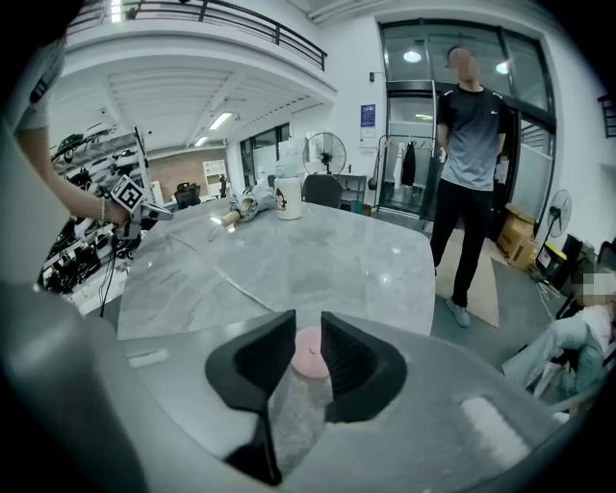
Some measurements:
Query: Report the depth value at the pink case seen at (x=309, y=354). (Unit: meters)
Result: The depth of the pink case seen at (x=309, y=354) is 0.123 meters.
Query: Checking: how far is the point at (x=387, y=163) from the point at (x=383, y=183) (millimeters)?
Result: In the real scene, the point at (x=387, y=163) and the point at (x=383, y=183) are separated by 430 millimeters, point to point.
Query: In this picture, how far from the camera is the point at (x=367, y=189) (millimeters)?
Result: Relative to the camera, the point at (x=367, y=189) sits at a depth of 2751 millimeters.
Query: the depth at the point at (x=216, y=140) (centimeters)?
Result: Relative to the camera, the point at (x=216, y=140) sits at a depth of 449.9 centimeters.
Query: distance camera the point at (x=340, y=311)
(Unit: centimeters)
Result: The point at (x=340, y=311) is at a depth of 16.8 centimeters.
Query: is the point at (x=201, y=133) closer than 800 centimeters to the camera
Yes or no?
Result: yes
